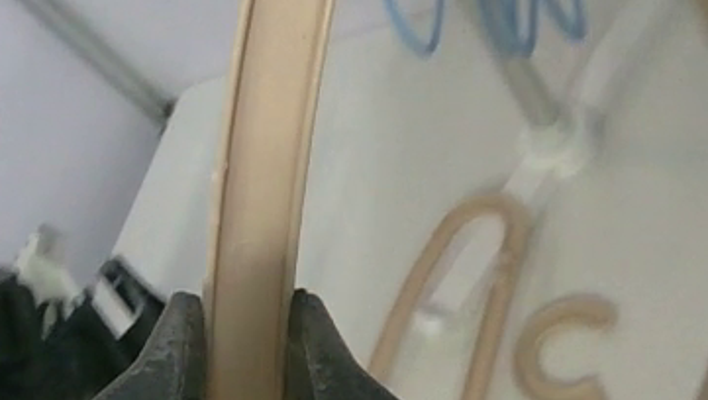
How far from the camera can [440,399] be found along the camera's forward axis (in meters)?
0.616

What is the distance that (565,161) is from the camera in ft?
2.180

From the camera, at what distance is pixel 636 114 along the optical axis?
2.202 ft

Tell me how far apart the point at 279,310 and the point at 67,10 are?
100.2 cm

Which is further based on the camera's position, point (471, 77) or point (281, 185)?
point (471, 77)

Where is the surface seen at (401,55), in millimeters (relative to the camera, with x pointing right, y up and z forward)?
(45, 146, 870)

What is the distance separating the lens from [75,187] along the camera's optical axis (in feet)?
3.439

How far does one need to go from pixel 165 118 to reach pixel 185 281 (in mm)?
365

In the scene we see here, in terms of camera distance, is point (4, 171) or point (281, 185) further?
point (4, 171)

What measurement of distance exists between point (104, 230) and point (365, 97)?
1.395 feet

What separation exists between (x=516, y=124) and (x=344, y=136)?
0.614 ft

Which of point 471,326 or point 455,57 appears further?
point 455,57

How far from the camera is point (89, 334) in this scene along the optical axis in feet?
1.954

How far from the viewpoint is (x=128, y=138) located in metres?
1.126

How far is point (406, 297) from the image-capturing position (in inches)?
27.00

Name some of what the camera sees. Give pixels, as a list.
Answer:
- tan hanger (285, 75)

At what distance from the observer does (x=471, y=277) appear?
2.110ft

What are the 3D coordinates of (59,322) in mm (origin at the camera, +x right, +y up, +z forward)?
(-213, -89, 590)
